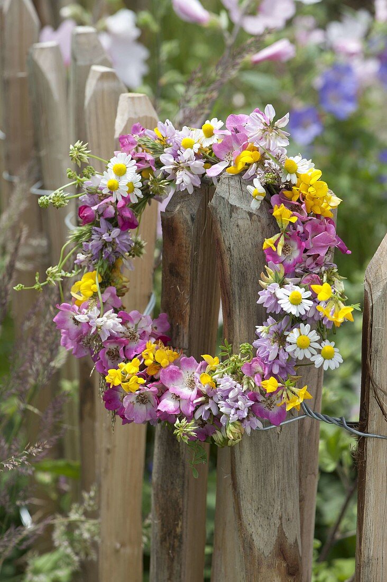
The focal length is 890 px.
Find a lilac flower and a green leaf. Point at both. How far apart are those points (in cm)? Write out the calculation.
Lilac flower: pixel (274, 347), depth ≈ 67.0 cm
Green leaf: pixel (59, 467), depth ≈ 107.2 cm
Gap across the image ≈ 27.9 cm
Depth gap = 107.2 - 67.0 = 40.2 cm
Straight-line distance = sqrt(gap across the image^2 + depth gap^2) = sqrt(27.9^2 + 40.2^2) = 48.9 cm
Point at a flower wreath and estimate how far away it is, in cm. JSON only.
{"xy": [281, 293], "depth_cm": 66.0}
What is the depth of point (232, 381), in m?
0.677
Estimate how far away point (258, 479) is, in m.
0.729
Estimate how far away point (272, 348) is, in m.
0.670
